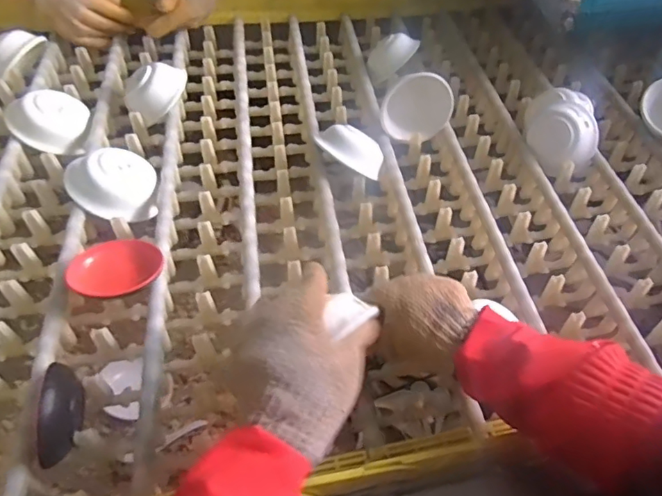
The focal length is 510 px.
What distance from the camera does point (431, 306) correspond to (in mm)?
470

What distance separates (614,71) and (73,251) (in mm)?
915

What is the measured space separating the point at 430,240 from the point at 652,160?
0.372 meters

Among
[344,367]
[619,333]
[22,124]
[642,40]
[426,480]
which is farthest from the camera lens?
[642,40]

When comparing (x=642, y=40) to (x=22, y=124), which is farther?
(x=642, y=40)

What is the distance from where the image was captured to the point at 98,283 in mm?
591

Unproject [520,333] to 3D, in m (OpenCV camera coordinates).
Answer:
(0.165, 0.074, 0.424)

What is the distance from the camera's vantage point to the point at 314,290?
0.462 meters

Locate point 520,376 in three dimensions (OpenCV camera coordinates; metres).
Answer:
(0.153, 0.104, 0.394)

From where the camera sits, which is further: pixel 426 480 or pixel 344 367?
pixel 426 480

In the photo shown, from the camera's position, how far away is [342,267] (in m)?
0.620

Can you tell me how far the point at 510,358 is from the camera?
0.404 meters

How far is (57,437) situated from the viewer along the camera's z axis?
0.494 meters

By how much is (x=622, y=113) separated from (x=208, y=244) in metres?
0.679

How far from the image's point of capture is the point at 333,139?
716 mm

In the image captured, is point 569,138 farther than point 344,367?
Yes

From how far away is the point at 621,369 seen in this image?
0.370 m

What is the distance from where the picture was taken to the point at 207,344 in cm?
56.6

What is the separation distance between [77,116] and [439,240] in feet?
1.841

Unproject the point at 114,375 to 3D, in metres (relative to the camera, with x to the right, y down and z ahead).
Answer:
(-0.283, 0.170, 0.735)

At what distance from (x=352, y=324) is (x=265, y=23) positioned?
30.20 inches

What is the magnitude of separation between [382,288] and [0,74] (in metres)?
0.767

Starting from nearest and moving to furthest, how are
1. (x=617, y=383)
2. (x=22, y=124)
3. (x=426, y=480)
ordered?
(x=617, y=383) → (x=426, y=480) → (x=22, y=124)
